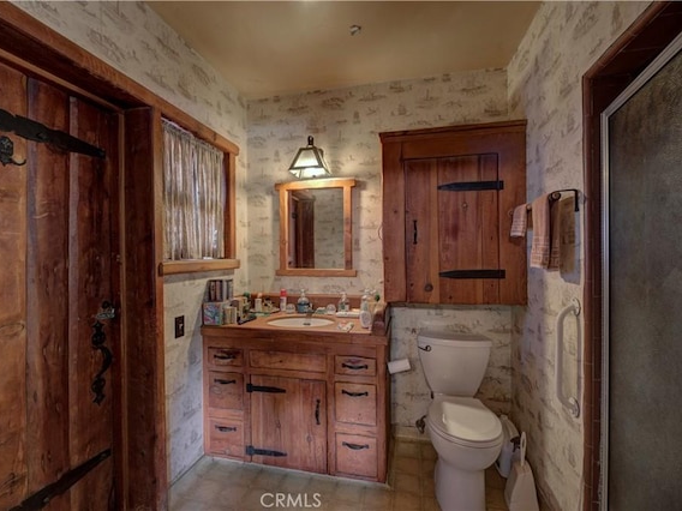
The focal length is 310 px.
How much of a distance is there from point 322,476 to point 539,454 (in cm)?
127

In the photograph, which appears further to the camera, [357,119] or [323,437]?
[357,119]

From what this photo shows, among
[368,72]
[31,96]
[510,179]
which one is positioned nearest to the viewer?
[31,96]

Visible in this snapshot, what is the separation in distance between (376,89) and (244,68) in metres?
1.00

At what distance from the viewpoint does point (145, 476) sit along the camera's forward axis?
1.65 m

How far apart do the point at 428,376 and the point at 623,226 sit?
1.38 metres

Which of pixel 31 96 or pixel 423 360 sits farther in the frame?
pixel 423 360

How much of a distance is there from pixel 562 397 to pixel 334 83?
2464 mm

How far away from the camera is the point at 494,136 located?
192 cm

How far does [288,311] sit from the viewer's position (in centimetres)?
245

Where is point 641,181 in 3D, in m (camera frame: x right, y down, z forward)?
(1.03, -0.25, 1.06)

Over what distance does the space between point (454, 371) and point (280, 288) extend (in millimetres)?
1469

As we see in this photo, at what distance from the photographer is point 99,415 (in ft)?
5.18

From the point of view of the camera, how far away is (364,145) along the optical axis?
2.43 metres

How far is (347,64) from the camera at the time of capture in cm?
215

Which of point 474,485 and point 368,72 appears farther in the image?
point 368,72

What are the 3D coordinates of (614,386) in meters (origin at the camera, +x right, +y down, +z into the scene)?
(1.07, 0.52, 1.21)

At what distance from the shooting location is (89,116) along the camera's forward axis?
150 cm

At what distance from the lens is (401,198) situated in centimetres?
203

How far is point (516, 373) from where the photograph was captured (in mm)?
2119

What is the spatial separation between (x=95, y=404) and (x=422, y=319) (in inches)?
80.8

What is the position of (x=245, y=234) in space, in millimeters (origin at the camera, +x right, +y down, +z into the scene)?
(-827, -182, 2626)

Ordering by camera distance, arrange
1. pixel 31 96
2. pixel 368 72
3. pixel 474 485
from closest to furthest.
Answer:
pixel 31 96 < pixel 474 485 < pixel 368 72
